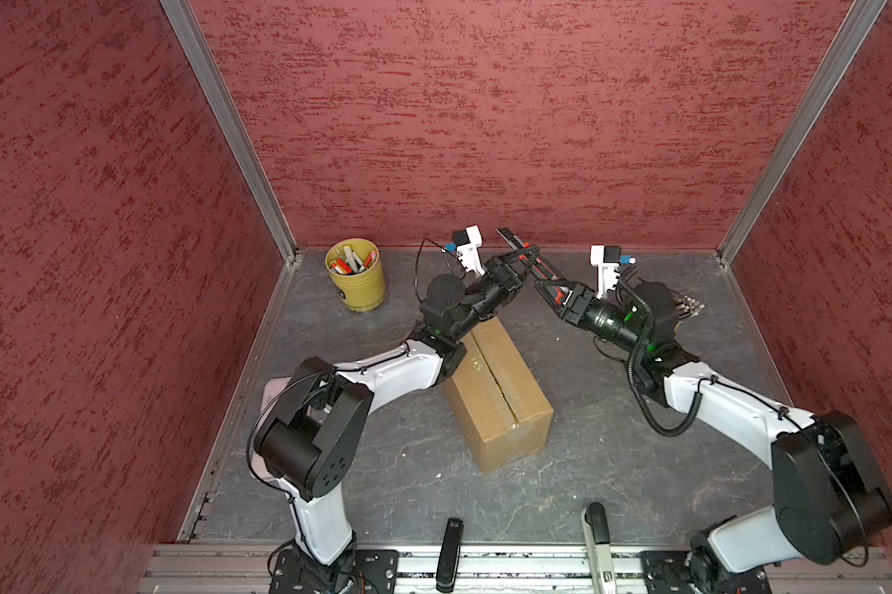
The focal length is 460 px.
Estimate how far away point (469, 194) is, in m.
1.119
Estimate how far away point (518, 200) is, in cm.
113.6
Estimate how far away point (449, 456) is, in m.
0.885
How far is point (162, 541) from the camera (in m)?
0.800
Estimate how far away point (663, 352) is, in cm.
67.7
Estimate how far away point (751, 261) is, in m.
1.173
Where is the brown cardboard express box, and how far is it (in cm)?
(510, 416), 76.4 cm
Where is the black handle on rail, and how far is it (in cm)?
(446, 574), 72.0 cm
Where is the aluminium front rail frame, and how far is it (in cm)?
(849, 577), 77.1 cm
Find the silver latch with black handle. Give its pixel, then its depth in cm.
(595, 517), 76.7 cm
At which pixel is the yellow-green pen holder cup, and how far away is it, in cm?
(355, 264), 105.2 cm
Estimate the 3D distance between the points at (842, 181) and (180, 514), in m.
1.394
